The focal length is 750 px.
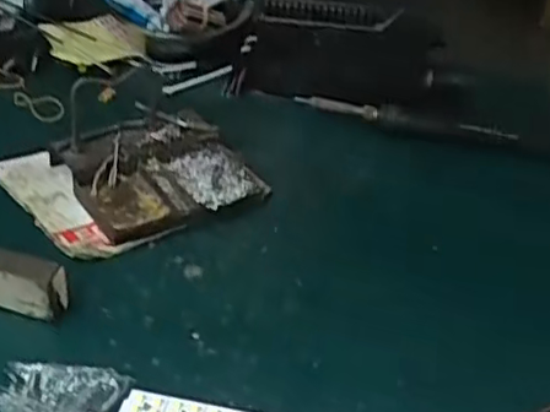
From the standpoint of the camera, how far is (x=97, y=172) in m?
0.49

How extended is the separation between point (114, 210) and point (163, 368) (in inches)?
5.08

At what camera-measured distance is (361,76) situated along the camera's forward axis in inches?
24.19

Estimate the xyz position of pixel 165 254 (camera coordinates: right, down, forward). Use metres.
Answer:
(-0.067, 0.030, 0.456)

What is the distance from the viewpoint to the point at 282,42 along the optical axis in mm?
626

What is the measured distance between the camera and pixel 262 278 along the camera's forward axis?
1.467 feet

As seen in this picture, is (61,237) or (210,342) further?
(61,237)

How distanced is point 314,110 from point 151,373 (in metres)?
0.30

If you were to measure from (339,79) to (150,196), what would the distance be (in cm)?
21.6

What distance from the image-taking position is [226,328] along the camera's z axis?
41.3cm

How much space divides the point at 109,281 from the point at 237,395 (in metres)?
0.11

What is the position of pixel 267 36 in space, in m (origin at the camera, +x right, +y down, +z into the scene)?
(-0.007, -0.143, 0.630)

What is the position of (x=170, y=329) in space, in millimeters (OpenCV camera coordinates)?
(-57, 67, 407)

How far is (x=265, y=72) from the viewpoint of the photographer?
67.6 cm

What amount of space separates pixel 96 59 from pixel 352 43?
210mm

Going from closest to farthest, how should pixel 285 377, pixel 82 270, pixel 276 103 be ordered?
1. pixel 285 377
2. pixel 82 270
3. pixel 276 103

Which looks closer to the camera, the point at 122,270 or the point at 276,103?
the point at 122,270

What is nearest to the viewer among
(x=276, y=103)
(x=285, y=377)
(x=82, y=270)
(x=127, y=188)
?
(x=285, y=377)

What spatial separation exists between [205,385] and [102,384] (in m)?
0.05

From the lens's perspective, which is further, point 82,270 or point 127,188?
point 127,188

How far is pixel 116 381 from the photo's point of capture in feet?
1.19

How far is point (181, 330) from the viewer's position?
1.336ft

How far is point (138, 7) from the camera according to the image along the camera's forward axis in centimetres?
63.4
